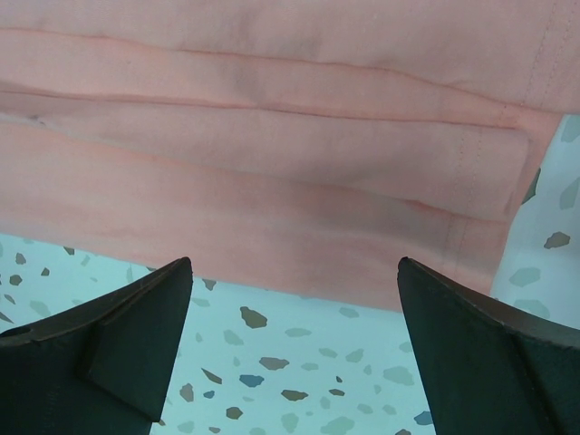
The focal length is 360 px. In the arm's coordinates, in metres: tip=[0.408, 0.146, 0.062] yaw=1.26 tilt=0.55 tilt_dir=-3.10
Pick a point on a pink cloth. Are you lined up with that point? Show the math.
Pink cloth: at (296, 145)
Where the gripper would land: (313, 225)
Error right in the picture: about -0.008 m
Error up in the picture: about 0.042 m
Picture right, in the arm's axes = (cos(yaw), sin(yaw)) = (cos(1.26), sin(1.26)) = (0.306, 0.952)
Picture up, in the arm's axes = (-sin(yaw), cos(yaw)) = (-0.952, 0.306)
Move = error right * picture right + error up * picture up = -0.008 * (0.306, 0.952) + 0.042 * (-0.952, 0.306) = (-0.042, 0.005) m
Target = tip + move = (0.408, 0.146) + (-0.042, 0.005) = (0.366, 0.151) m
Length of the move = sqrt((-0.042)^2 + 0.005^2) = 0.042 m
Lined up (within 0.02 m)? 0.042 >= 0.02, so no
